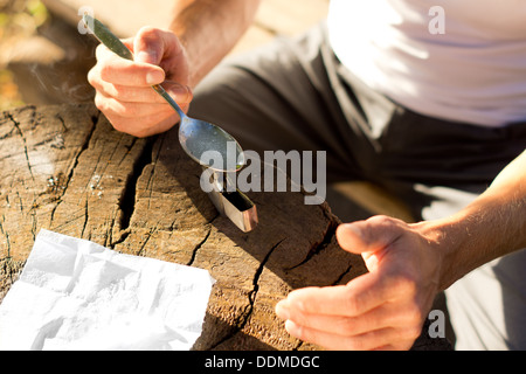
1. Length of the spoon handle (longest side)? A rough figure will do. Spell it out.
One hundred sixteen millimetres.
2. How long do you think the metal spoon is? A rough figure will do. Spell it out.
One hundred seventy-six millimetres.
3. what is distance of the metal spoon to the camera
A rough figure will do. Spell it out.
Six hundred twenty-eight millimetres.
